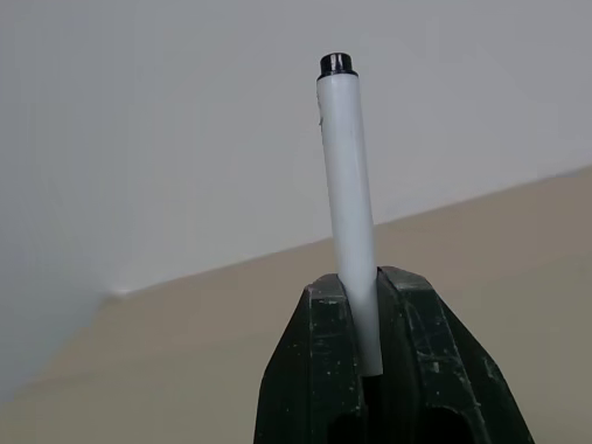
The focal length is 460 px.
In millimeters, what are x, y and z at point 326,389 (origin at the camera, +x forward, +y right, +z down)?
(61, 4, 23)

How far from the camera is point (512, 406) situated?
5.9cm

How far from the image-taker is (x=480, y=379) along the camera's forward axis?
0.061 meters

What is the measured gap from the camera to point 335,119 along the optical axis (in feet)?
0.302

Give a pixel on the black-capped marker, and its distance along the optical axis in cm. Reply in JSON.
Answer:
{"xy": [348, 198], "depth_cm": 9.2}

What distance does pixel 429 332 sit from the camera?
2.69 inches

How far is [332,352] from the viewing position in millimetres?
67

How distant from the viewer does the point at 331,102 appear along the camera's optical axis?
0.302ft

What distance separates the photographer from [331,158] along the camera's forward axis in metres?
0.093

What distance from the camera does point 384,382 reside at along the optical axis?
79 millimetres

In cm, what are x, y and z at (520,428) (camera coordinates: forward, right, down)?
(5.7, 2.9, 2.7)
